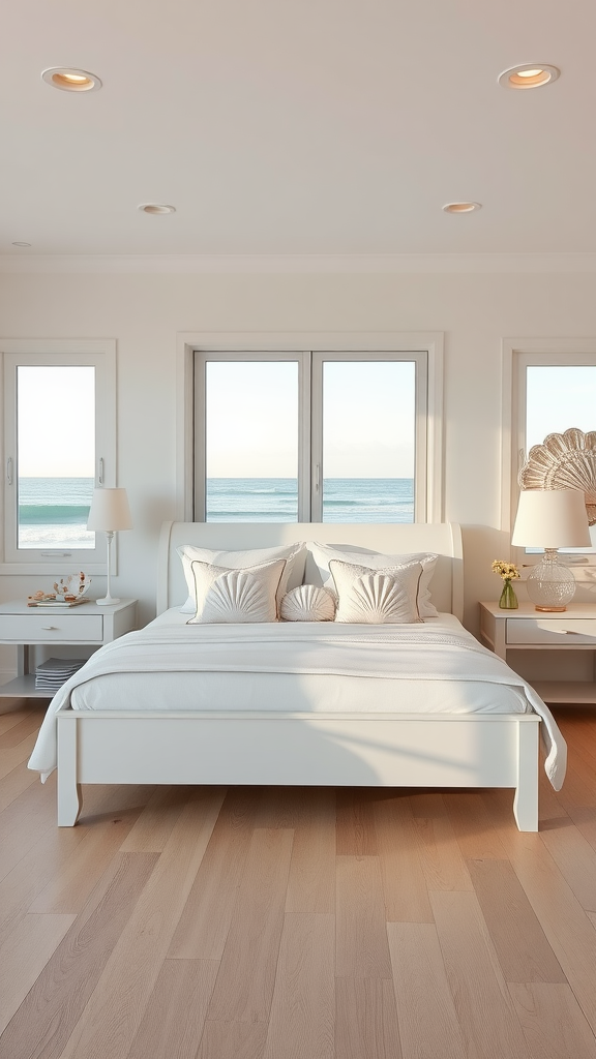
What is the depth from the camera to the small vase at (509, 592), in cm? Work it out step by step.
Edges: (508, 579), (508, 610)
Actual span across the view: about 17.3 cm
Span in pixels = 610 - 579 = 31 px
Focal length: about 840 px
Depth = focal length * actual span / span in pixels = 840 * 17.3 / 31 = 468.8 cm
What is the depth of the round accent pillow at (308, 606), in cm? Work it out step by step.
Edges: (281, 603), (336, 603)
Actual span across the view: about 28.7 cm
Span in pixels = 336 - 281 = 55 px
Depth = focal length * actual span / span in pixels = 840 * 28.7 / 55 = 438.3 cm
